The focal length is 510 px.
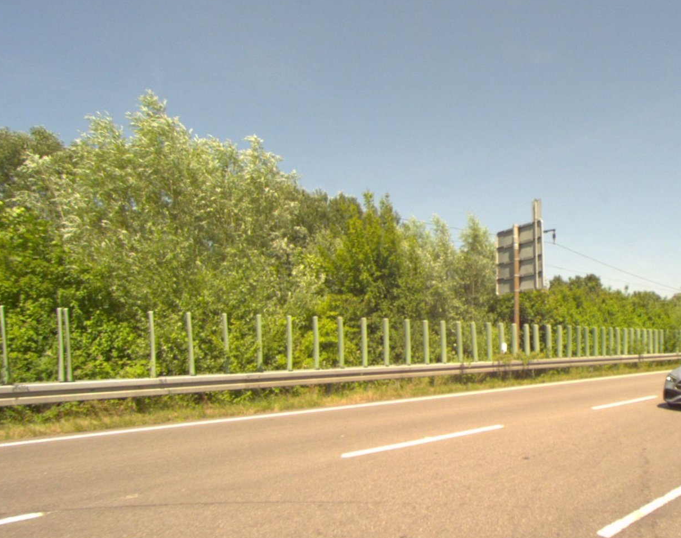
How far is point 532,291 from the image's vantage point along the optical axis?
17.8 meters

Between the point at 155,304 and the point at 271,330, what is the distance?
2.56 metres

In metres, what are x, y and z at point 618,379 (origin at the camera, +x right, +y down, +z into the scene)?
(10.36, 3.95, 16.84)

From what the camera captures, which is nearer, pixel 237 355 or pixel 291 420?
pixel 291 420

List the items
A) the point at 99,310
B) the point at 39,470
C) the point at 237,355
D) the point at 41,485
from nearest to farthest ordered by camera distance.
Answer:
the point at 41,485 → the point at 39,470 → the point at 237,355 → the point at 99,310

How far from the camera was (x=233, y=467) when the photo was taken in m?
6.58

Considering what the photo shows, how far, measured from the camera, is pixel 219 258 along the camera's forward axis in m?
14.0

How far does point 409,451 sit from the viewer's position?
22.7 ft

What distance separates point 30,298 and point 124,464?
588 centimetres

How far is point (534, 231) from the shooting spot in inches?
706

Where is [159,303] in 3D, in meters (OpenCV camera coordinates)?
(-3.76, 0.83, 12.65)

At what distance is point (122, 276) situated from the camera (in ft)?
41.0

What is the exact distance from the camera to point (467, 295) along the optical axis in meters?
20.9

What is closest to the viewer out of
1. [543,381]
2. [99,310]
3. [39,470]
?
[39,470]

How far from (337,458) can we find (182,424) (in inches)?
161

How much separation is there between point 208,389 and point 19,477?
3906mm

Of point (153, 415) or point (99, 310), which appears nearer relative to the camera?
point (153, 415)

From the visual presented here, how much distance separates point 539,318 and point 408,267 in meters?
7.16

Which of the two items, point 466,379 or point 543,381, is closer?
point 466,379

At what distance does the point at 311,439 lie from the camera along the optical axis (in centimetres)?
807

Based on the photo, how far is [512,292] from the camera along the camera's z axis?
19915 mm

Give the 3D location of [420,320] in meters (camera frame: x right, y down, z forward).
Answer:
(2.80, 1.71, 17.15)

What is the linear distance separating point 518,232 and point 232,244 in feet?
33.0
